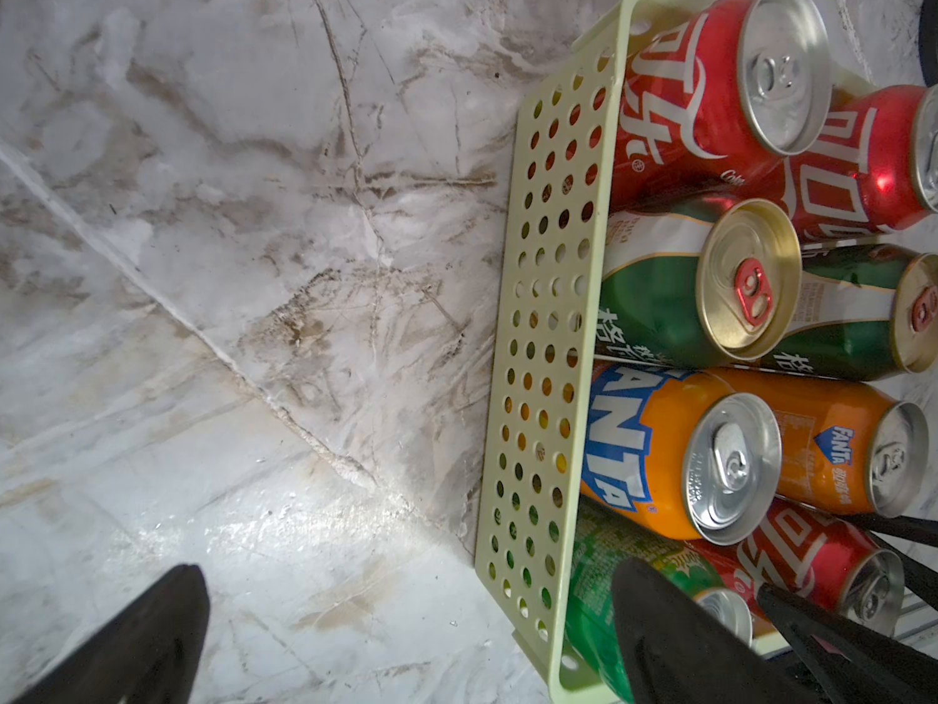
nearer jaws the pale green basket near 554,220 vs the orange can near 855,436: the pale green basket
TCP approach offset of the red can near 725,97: 10.3 centimeters
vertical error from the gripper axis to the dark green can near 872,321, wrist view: up: 1.0 centimeters
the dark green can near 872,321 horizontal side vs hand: right
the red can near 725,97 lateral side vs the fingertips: right
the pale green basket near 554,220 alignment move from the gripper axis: right: 6.9 centimeters, then up: 4.7 centimeters
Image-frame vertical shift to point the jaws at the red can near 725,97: up
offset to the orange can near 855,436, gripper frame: right: 21.2 centimeters, then down: 3.8 centimeters, then forward: 9.8 centimeters
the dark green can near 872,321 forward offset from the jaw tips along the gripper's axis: 11.5 centimeters
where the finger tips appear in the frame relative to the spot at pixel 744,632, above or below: above
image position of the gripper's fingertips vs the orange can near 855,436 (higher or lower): lower
